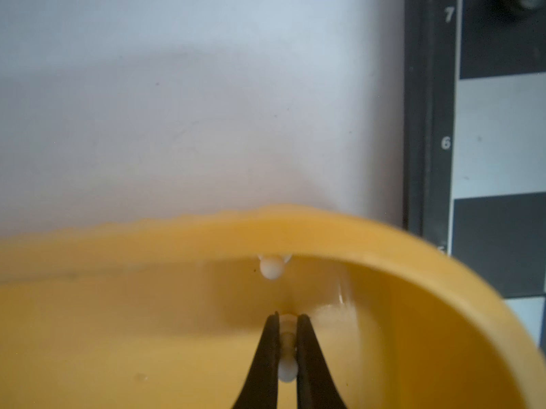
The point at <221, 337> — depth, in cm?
10.9 centimetres
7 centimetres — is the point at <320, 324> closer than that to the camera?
no
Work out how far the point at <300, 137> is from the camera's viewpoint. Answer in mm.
93 millimetres
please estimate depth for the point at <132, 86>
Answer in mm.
95 millimetres
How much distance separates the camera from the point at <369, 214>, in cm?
9.5 centimetres
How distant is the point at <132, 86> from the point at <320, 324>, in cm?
12.2 centimetres
